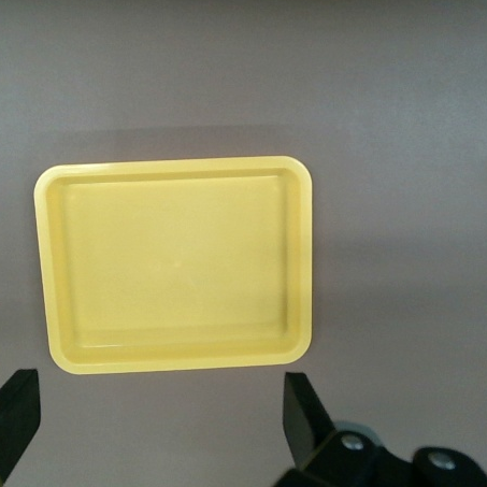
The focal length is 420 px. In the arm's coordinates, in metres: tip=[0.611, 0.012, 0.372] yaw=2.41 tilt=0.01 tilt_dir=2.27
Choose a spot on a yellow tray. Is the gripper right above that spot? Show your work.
Yellow tray: pixel (175, 261)
Going straight down, the gripper lands at: (179, 243)
Offset right in the image ≈ -0.006 m
Offset up in the image ≈ -0.024 m
Image right, in the arm's axes = (cos(yaw), sin(yaw)) = (cos(2.41), sin(2.41)) = (-0.744, 0.668)
Image up, in the arm's axes = (-sin(yaw), cos(yaw)) = (-0.668, -0.744)
Move = offset right × image right + offset up × image up = -0.006 × (-0.744, 0.668) + (-0.024) × (-0.668, -0.744) = (0.020, 0.014) m
Target = tip + move = (0.611, 0.012) + (0.020, 0.014) = (0.631, 0.026) m
Distance to move = √(0.020² + 0.014²) = 0.024 m
Lined up (within 0.02 m)? 0.024 ≥ 0.02, so no
